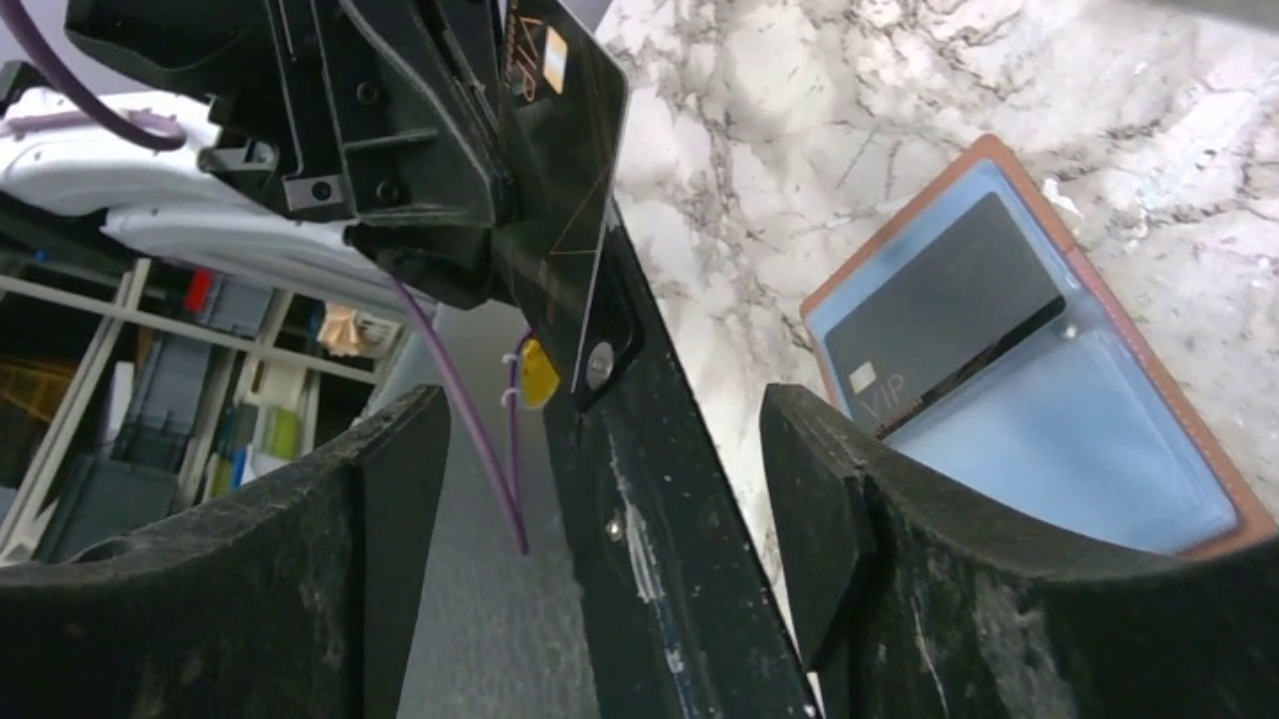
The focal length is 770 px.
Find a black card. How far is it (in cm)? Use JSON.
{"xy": [967, 297], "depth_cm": 25.3}
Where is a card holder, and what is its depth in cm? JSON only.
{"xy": [1061, 428], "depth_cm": 21.5}
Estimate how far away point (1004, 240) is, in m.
0.248
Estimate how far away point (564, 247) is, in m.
0.167
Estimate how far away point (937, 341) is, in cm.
25.9
